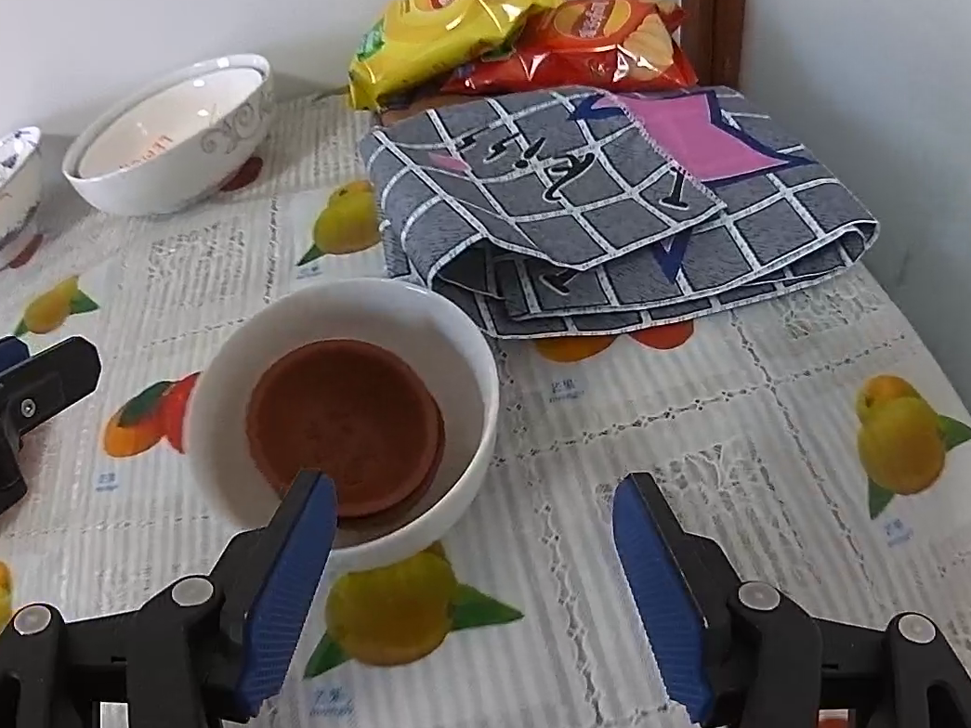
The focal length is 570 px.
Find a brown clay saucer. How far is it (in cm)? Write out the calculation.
Position in the image: (346, 409)
Opposite edges: (254, 388), (438, 464)
Size in the image = sqrt((438 - 254)**2 + (464 - 388)**2) = 199 px
Actual size ~ 7.4 cm
Depth = focal length * actual size / size in the image = 570 * 7.4 / 199 = 21.2 cm
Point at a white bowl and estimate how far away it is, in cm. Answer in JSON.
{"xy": [124, 146], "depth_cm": 43.5}
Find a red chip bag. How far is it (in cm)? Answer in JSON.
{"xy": [613, 41], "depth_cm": 36.7}
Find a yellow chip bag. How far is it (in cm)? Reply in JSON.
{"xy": [464, 11], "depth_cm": 37.2}
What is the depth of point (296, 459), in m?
0.202
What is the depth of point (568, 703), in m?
0.174
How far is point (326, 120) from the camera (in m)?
0.464
